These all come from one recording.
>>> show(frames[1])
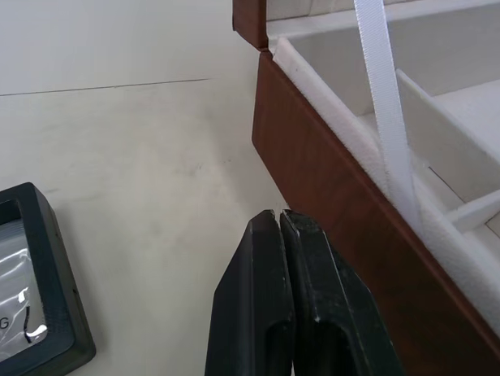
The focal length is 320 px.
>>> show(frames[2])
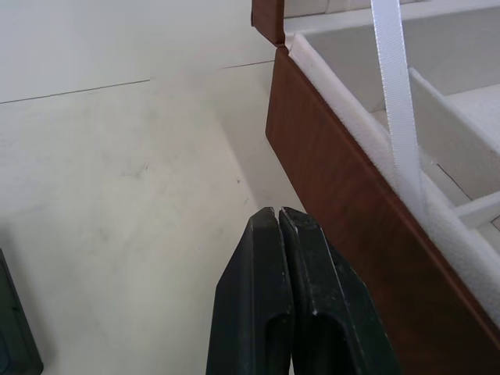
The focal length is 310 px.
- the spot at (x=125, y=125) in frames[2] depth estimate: 168 mm.
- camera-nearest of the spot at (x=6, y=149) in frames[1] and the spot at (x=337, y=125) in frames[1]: The spot at (x=337, y=125) in frames[1].
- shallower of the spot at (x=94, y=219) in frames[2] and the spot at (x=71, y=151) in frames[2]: The spot at (x=94, y=219) in frames[2].
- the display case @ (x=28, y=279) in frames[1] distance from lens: 118 mm.
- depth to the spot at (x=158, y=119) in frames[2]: 171 mm.
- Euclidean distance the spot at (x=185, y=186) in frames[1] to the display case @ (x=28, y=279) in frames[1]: 70 mm.
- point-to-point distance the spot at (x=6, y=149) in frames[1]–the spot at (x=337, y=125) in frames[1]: 159 mm.
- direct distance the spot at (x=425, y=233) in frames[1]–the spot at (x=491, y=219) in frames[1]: 90 mm.
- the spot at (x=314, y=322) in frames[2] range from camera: 57 mm.
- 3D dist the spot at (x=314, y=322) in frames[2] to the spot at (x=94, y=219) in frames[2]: 110 mm.
